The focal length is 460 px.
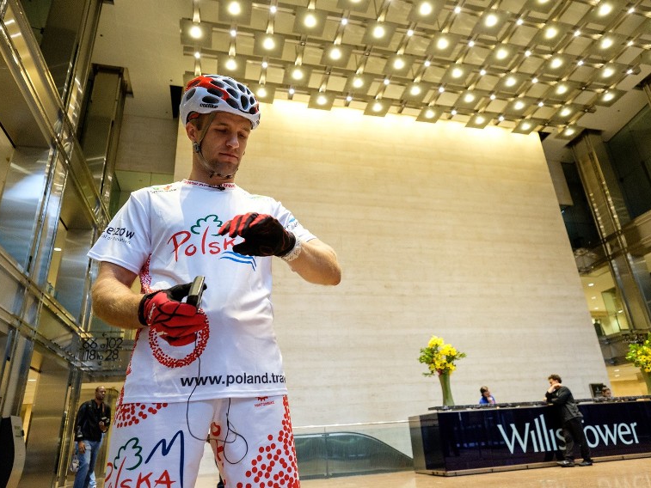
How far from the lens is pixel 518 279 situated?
14.5m

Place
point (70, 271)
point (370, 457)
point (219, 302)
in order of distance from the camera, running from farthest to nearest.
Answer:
point (70, 271)
point (370, 457)
point (219, 302)

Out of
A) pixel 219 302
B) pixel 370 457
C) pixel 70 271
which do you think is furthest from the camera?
pixel 70 271

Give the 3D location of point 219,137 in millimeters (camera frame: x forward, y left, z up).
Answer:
(1264, 292, 294)

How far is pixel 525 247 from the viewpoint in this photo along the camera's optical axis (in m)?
15.1

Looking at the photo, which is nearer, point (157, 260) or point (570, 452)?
point (157, 260)

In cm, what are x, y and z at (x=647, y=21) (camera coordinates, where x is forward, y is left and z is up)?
(1210, -862, 596)

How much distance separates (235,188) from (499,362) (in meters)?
13.3

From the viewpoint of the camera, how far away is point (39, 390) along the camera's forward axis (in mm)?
9977

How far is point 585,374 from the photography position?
1353 centimetres

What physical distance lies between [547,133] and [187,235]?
1984 centimetres

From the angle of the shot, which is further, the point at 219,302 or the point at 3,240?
the point at 3,240

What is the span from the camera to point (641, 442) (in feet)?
26.7

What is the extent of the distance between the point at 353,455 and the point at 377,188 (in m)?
8.32

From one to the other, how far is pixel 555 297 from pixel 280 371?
609 inches

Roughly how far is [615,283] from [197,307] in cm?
2056

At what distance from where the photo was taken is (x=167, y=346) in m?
0.98

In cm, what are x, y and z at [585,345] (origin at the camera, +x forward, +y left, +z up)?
(1400, -805, -316)

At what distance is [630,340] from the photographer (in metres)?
15.4

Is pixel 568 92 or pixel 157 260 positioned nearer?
pixel 157 260

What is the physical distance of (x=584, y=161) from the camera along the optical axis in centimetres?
1916

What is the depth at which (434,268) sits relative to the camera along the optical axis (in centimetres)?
1390

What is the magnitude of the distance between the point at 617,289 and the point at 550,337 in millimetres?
6024
